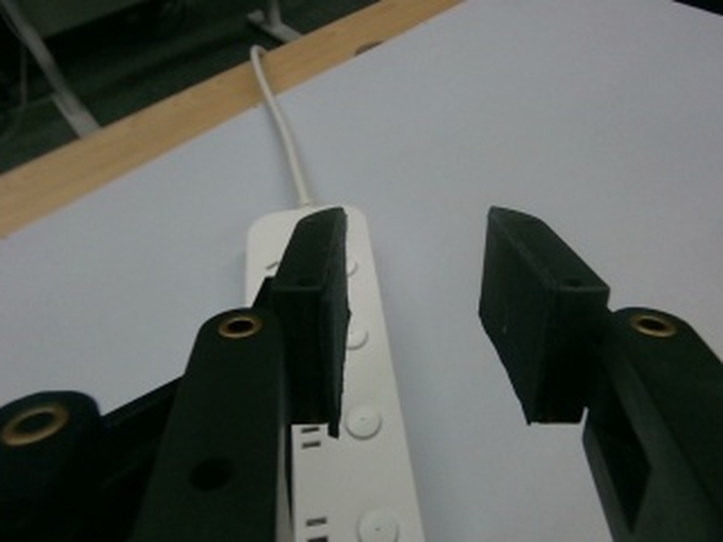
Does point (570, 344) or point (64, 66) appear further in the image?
point (64, 66)

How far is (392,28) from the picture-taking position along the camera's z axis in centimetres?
50.9

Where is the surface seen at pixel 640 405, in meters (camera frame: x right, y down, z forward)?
(0.036, 0.017, 0.062)

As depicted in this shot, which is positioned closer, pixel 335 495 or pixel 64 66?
pixel 335 495

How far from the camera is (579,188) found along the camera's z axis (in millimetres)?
328

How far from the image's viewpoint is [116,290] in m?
0.304

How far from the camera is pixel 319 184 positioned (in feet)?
1.145

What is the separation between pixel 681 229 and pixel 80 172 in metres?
0.441

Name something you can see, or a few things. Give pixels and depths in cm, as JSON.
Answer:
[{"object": "strip", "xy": [355, 382], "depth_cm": 22.1}]

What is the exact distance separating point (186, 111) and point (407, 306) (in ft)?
0.968

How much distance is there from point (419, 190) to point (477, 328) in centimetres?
11.4

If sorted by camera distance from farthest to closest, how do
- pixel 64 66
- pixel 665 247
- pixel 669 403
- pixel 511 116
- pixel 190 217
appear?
pixel 64 66 > pixel 511 116 > pixel 190 217 > pixel 665 247 > pixel 669 403

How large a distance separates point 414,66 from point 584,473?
0.354 m

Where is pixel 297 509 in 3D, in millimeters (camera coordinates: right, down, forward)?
(-25, 92, 190)

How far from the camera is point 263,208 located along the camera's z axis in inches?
13.29

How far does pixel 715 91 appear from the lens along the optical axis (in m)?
0.383

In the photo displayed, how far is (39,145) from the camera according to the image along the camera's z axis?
1601mm

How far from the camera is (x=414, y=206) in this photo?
1.079 ft
